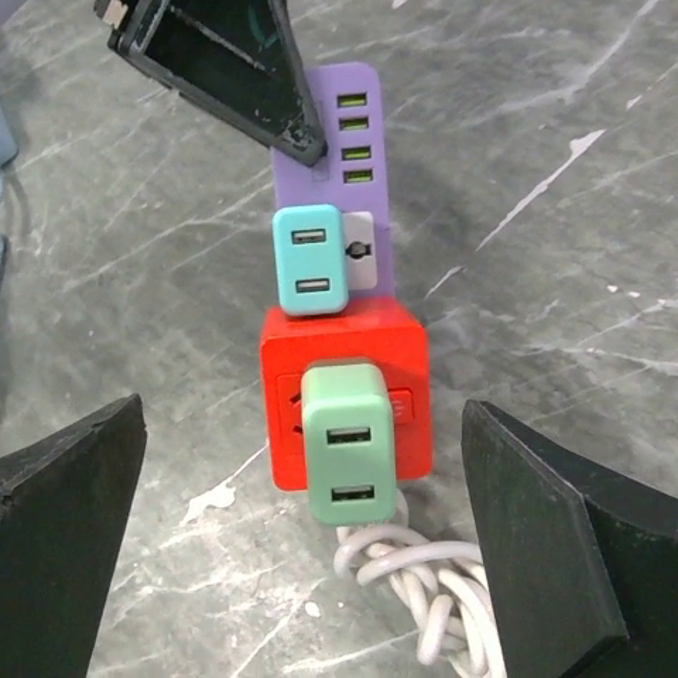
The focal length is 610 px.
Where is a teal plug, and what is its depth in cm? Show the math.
Location: (348, 423)
Opposite edges: (342, 364), (356, 523)
Apparent size = √((356 - 342)² + (523 - 364)²) = 160 px
Actual size ≈ 5.0 cm
Depth = focal length × actual size / apparent size = 610 × 5.0 / 160 = 19.1 cm
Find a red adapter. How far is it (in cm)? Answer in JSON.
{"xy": [372, 332], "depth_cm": 21.6}
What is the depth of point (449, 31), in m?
0.409
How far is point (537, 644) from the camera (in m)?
0.096
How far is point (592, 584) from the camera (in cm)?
7.6
